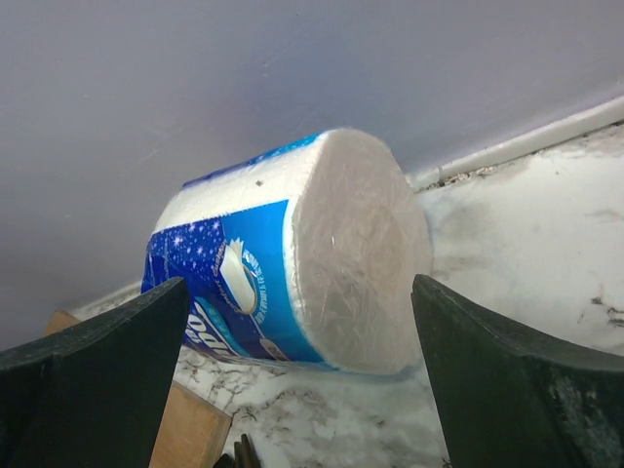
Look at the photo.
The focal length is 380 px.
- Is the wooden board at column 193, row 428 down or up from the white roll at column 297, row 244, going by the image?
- Down.
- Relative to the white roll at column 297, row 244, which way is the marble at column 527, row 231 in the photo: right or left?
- Right.
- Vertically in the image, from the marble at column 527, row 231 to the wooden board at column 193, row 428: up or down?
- Down.
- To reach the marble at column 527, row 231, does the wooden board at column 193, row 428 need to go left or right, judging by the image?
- Right.
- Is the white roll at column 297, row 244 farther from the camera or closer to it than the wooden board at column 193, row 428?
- Closer.
